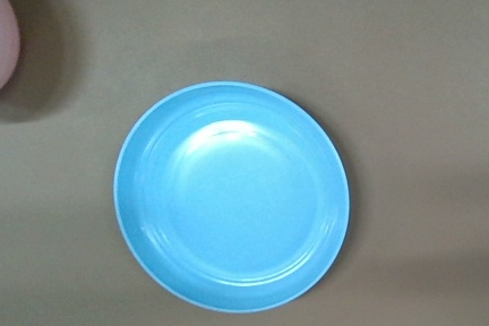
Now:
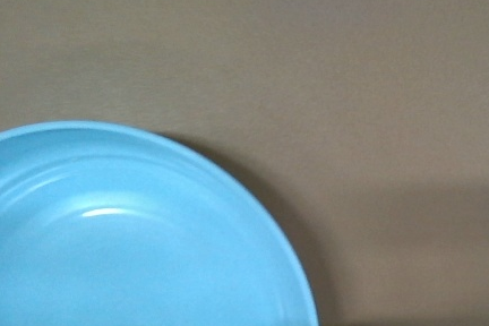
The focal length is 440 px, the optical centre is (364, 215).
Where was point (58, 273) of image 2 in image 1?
[202, 165]
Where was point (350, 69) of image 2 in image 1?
[359, 46]
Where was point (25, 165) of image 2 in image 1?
[186, 105]
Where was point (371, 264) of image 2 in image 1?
[374, 156]
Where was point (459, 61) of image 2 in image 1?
[419, 40]
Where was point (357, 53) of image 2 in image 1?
[363, 37]
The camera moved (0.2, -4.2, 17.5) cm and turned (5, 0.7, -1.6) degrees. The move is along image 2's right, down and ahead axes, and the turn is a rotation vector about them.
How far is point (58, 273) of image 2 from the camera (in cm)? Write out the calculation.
Match in image 1: (202, 165)
Lens distortion: small
Corrected for the turn = (202, 165) rotated by (-5, -0.7, 1.6) degrees = (198, 199)
Disparity in x = 198 - 58 = 140 px
Pixels from centre = 198 - 364 = -166 px
Depth = (focal length · move right - pixels from centre · move ahead) / disparity = (440 · 0.2 - (-166) · 17.5) / 140 = (88 - (-2905)) / 140 = 2993 / 140 = 21.4 cm
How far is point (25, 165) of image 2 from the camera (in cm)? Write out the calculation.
Match in image 1: (186, 105)
Lens distortion: small
Corrected for the turn = (186, 105) rotated by (-5, -0.7, 1.6) degrees = (186, 140)
Disparity in x = 186 - 25 = 161 px
Pixels from centre = 186 - 364 = -178 px
Depth = (focal length · move right - pixels from centre · move ahead) / disparity = (440 · 0.2 - (-178) · 17.5) / 161 = (88 - (-3115)) / 161 = 3203 / 161 = 19.9 cm
